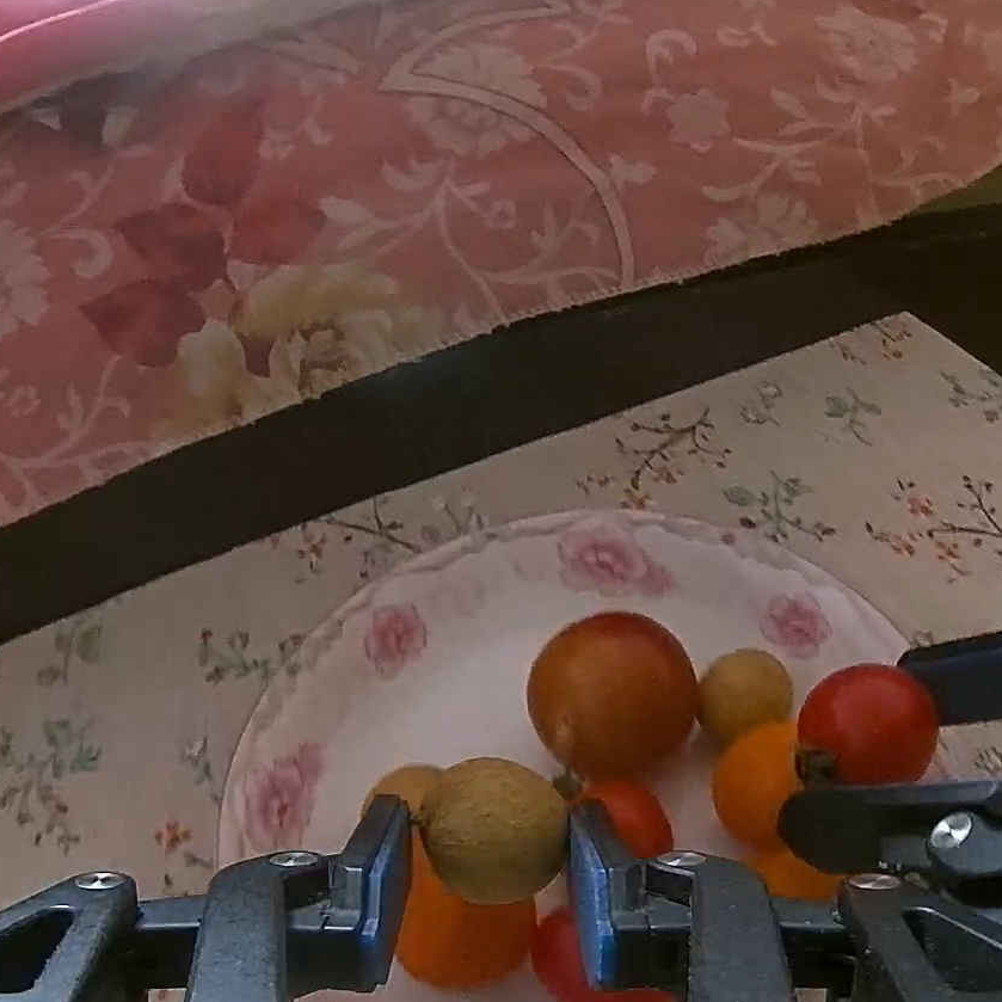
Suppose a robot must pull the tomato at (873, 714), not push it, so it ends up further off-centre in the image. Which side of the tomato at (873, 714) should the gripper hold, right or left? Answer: Right
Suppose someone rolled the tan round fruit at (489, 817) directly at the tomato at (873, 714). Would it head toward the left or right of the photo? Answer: Right
